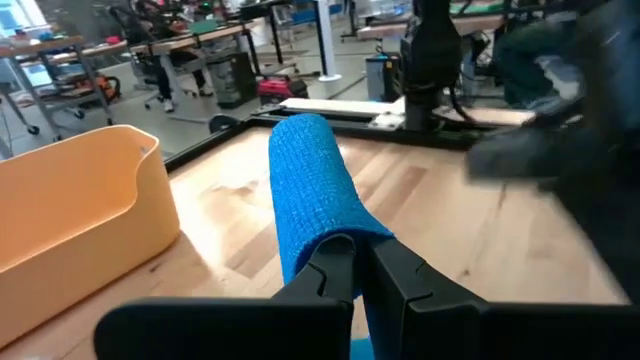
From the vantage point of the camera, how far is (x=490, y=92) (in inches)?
108.47

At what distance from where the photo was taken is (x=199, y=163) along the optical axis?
0.589 meters

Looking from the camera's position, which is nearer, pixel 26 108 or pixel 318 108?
pixel 318 108

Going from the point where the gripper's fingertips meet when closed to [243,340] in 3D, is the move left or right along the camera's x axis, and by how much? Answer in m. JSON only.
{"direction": "left", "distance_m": 0.019}

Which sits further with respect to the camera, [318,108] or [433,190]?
[318,108]

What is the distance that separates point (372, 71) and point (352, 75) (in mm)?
1443

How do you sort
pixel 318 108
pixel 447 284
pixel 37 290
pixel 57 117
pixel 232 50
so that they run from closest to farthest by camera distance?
1. pixel 447 284
2. pixel 37 290
3. pixel 318 108
4. pixel 232 50
5. pixel 57 117

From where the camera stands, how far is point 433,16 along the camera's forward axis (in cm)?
41.8

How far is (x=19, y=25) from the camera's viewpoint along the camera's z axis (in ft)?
11.793

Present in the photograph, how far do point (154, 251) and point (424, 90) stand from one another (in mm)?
415

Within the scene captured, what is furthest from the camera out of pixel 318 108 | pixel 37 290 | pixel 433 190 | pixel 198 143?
pixel 318 108

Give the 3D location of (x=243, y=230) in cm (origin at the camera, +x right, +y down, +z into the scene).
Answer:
(-9.7, 5.9, 40.0)

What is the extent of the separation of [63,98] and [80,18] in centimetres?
98.5

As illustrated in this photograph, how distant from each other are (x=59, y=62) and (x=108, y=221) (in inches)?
184.39

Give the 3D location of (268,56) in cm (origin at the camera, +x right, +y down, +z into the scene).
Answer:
(-79.7, -187.7, 480.8)

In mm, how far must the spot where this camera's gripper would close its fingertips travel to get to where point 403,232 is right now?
258

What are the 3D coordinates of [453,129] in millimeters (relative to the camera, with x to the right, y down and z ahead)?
(205, -83, 503)

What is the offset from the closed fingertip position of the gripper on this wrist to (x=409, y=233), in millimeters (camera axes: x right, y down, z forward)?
(84, 36, 240)

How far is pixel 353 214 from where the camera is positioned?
9.9 centimetres

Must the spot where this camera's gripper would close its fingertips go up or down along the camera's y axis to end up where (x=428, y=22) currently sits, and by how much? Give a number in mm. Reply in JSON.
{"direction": "up", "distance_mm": 229}

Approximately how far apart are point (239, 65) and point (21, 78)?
7.963 feet

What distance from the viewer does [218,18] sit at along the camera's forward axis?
3578mm

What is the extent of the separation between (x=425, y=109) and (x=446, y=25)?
0.117 m

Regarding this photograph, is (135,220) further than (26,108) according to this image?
No

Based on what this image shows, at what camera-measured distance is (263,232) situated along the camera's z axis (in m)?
0.392

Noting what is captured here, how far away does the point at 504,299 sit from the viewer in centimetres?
26.3

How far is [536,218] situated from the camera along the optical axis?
0.335 metres
